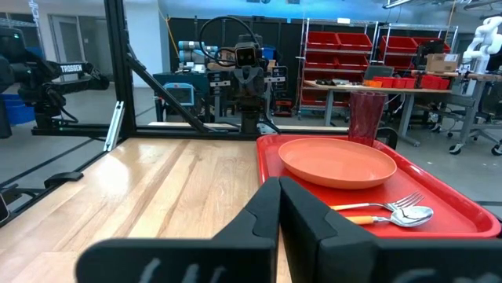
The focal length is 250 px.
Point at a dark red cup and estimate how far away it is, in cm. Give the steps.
Pixel: (366, 101)
Opposite edges: (351, 115), (379, 120)
Span in the image = √((379 - 351)² + (120 - 115)²) = 28 px
True span ≈ 7.0 cm
Depth = focal length · true span / span in the image = 250 · 7.0 / 28 = 62.5 cm
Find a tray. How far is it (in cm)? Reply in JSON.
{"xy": [463, 220], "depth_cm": 39.6}
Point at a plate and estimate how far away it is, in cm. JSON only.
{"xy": [337, 163], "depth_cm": 58.7}
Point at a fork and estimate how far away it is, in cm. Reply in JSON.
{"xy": [413, 199], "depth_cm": 44.9}
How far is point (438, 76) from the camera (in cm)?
334.7
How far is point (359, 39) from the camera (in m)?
3.851
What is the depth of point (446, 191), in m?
0.459
